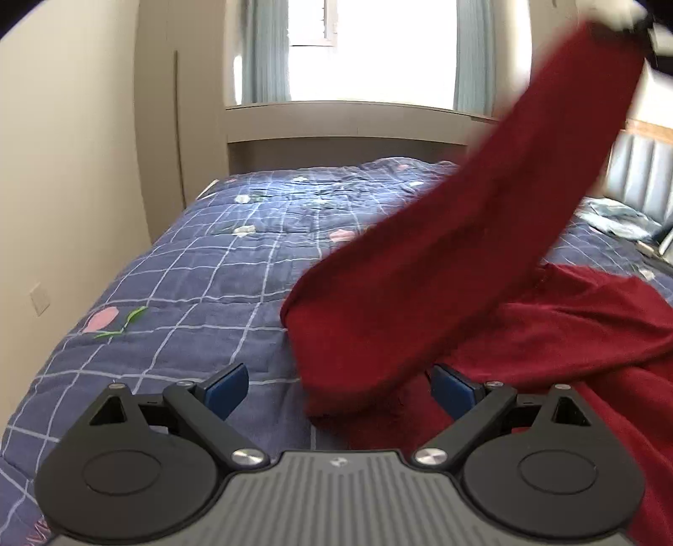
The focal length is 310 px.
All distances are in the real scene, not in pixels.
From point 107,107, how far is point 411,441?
170.1 cm

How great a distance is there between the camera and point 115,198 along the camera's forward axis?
1.172 meters

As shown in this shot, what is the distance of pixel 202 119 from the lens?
4.372ft

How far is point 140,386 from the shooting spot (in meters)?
0.187

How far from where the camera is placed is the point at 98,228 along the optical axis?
1048mm

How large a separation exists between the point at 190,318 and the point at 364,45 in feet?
7.415

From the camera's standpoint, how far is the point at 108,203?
1.113m

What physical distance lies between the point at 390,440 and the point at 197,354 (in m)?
0.163

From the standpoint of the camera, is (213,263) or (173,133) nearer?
(213,263)

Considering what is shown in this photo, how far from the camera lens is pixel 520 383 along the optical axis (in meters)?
0.177

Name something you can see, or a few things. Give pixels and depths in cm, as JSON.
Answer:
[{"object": "bed", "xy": [177, 286], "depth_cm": 32.5}]

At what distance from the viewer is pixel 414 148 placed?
1675 millimetres

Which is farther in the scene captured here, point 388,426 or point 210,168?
point 210,168

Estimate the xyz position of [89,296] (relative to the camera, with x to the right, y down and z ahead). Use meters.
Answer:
(-1.051, 0.024, 0.980)

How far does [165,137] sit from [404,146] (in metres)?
1.359

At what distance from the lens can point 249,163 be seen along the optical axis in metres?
1.730

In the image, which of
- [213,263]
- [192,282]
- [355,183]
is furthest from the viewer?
[355,183]

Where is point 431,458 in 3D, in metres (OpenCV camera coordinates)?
(0.020, 0.038, 0.060)
